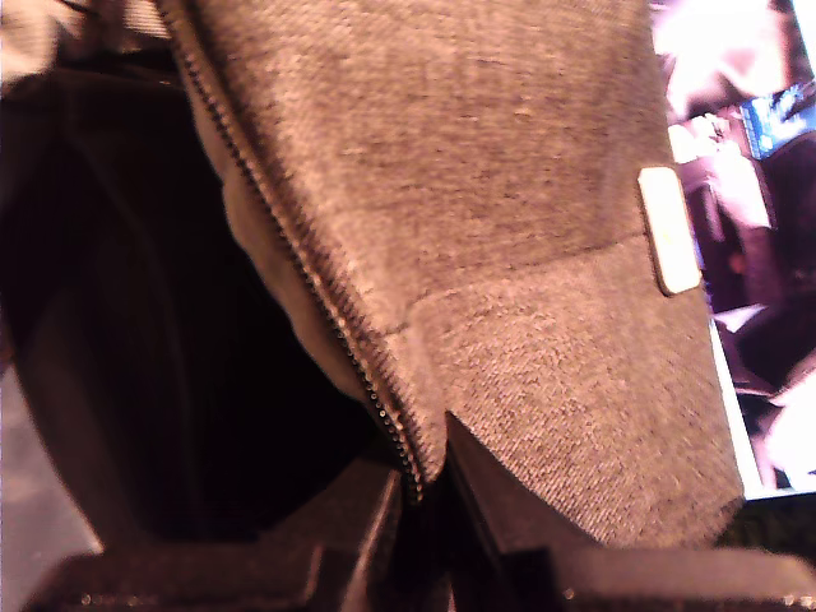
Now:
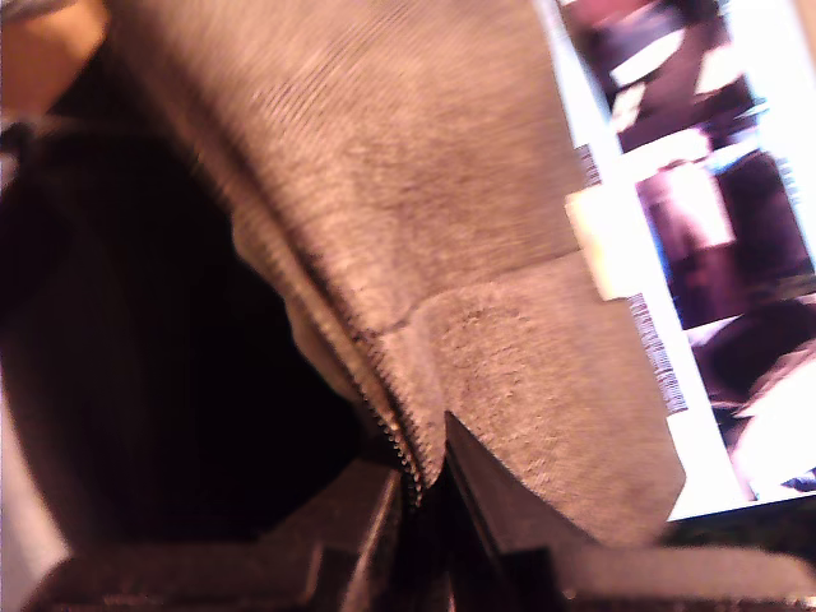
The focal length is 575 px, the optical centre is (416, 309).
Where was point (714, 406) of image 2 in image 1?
[740, 394]
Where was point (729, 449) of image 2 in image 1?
[757, 437]
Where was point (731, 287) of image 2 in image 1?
[767, 274]
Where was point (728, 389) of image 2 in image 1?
[758, 378]
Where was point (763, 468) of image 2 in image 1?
[795, 458]
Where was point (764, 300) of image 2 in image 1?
[803, 288]
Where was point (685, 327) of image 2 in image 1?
[714, 312]
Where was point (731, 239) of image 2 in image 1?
[772, 225]
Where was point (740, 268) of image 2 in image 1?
[779, 255]
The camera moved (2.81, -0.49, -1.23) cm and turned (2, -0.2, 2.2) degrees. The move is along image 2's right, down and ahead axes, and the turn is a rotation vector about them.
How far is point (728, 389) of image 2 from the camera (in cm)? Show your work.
Same point in image 1: (758, 378)
Lens distortion: small
Corrected for the turn = (758, 378) rotated by (-2, 0.2, -2.2) degrees = (765, 385)
Disparity in x = 765 − 728 = 37 px
Pixels from centre = 765 − 416 = 349 px
Depth = (focal length × move right − pixels from centre × move ahead) ÷ disparity = (575 × 2.81 − 349 × (-1.23)) ÷ 37 = (1615.75 − (-429.27)) ÷ 37 = 2045.02 ÷ 37 = 55.3 cm
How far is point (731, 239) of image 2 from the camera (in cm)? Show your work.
Same point in image 1: (772, 225)
Lens distortion: small
Corrected for the turn = (772, 225) rotated by (-2, 0.2, -2.2) degrees = (770, 232)
Disparity in x = 770 − 731 = 39 px
Pixels from centre = 770 − 416 = 354 px
Depth = (focal length × move right − pixels from centre × move ahead) ÷ disparity = (575 × 2.81 − 354 × (-1.23)) ÷ 39 = (1615.75 − (-435.42)) ÷ 39 = 2051.17 ÷ 39 = 52.6 cm
